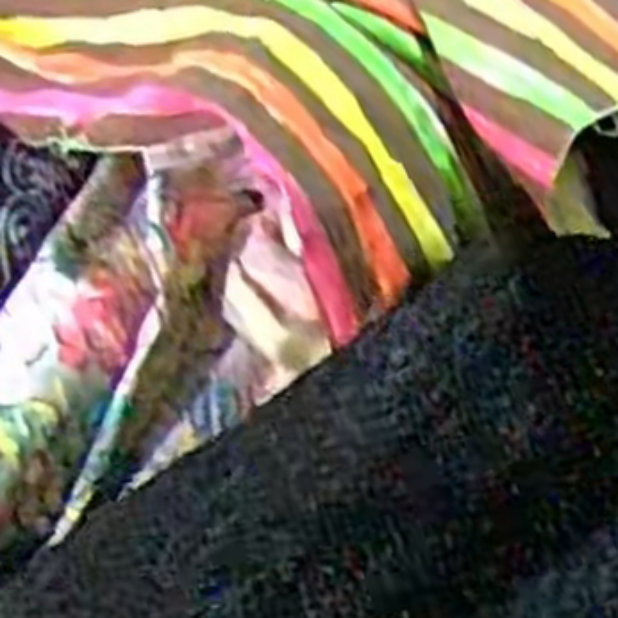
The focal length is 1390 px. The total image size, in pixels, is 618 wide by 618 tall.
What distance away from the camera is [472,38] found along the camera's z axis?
1.689ft

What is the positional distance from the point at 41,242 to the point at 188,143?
0.077m

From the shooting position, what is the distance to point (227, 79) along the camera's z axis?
1.655 feet

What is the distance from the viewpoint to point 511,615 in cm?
56.1

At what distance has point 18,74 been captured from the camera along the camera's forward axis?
560 millimetres

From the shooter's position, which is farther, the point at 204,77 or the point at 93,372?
the point at 93,372

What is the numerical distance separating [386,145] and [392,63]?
0.110ft

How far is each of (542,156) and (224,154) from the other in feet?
0.431

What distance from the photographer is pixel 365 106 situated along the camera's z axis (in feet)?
1.690

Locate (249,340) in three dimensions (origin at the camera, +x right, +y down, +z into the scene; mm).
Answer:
(-25, 13, 580)

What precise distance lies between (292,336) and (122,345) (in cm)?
6.8

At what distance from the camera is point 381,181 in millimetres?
523

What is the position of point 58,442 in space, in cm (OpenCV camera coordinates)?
(-9.6, 5.0, 54.8)

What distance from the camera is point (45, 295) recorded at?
1.793 ft

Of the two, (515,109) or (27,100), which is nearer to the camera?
(515,109)

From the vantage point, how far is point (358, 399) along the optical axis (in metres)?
0.535

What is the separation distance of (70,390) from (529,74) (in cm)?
21.9

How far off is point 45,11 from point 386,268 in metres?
0.177

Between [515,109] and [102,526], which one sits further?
[102,526]

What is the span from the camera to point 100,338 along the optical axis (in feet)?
1.825

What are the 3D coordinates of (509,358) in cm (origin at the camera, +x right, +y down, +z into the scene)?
(7.8, 1.9, 54.1)
